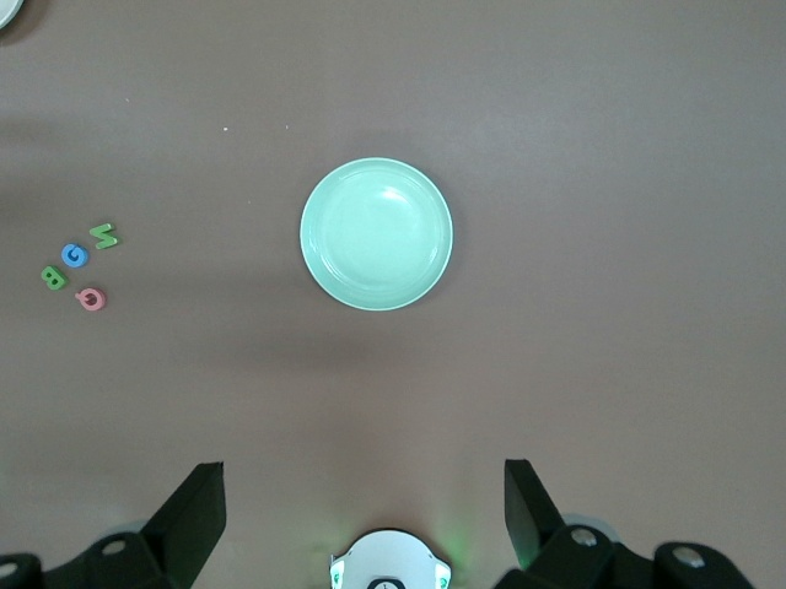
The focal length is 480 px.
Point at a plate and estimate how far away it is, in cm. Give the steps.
Position in the image: (375, 223)
Opposite edges: (300, 234), (452, 234)
Apparent size = 452 - 300 = 152 px
Physical size ~ 19.8 cm
Distance from the camera = focal length * physical size / apparent size = 480 * 19.8 / 152 = 62.5 cm
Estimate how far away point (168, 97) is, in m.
0.61
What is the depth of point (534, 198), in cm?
62.2
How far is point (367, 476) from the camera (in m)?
0.72
